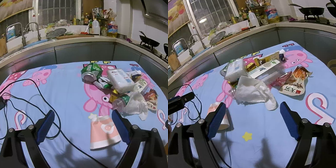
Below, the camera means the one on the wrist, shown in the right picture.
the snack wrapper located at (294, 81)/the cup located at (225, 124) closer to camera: the cup
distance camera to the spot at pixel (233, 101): 29.8 cm
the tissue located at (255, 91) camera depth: 24.6 cm
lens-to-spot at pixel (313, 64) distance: 28.4 cm
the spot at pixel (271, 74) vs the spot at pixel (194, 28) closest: the spot at pixel (271, 74)
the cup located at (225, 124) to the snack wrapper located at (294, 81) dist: 24.0 cm
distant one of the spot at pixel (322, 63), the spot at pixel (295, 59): the spot at pixel (295, 59)
